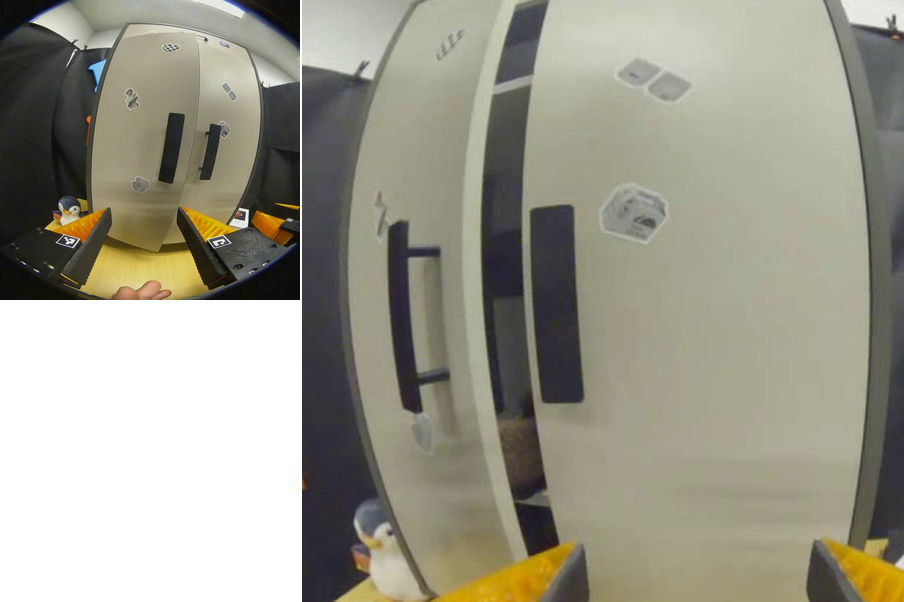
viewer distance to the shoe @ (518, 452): 32.4 centimeters.
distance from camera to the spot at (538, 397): 30.1 centimeters.
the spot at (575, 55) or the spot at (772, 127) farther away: The spot at (575, 55).
